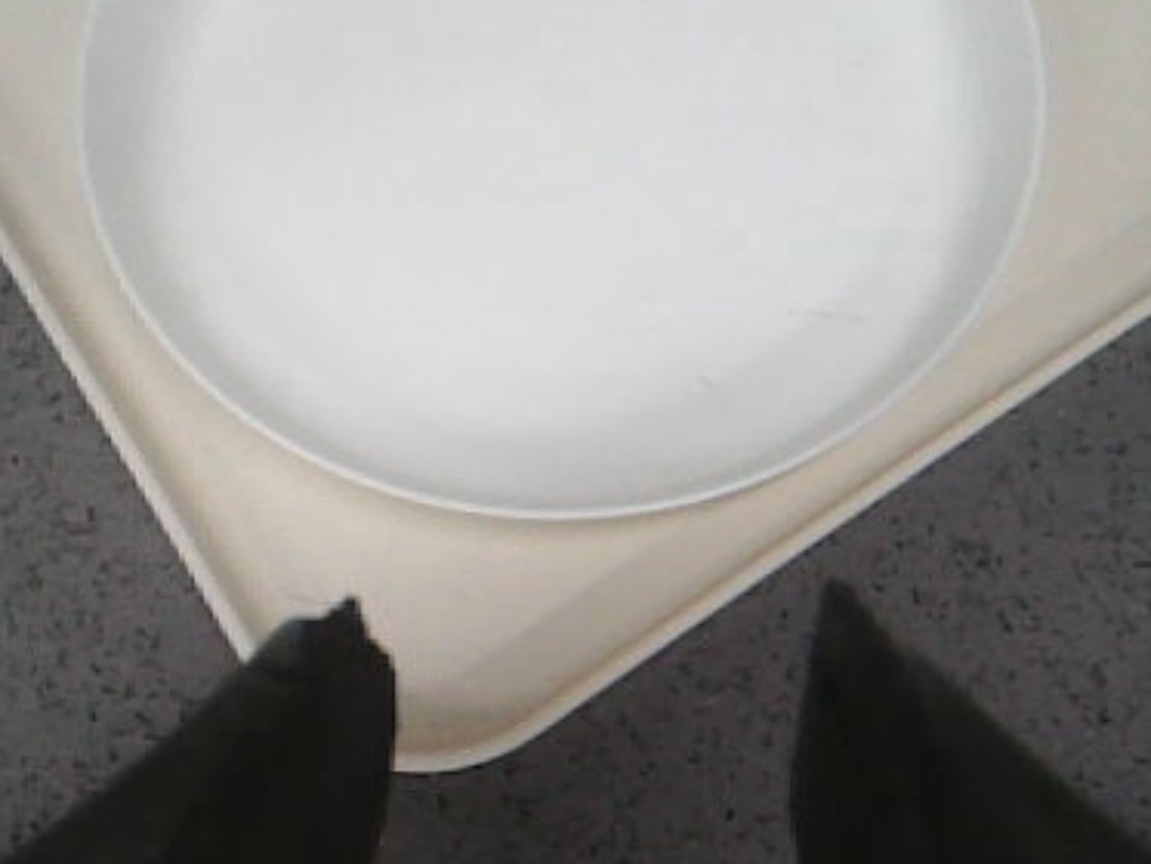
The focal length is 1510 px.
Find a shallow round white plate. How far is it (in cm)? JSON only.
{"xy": [566, 66], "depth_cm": 31.3}
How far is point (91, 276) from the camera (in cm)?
29.4
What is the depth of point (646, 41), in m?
0.315
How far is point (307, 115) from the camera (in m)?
0.308
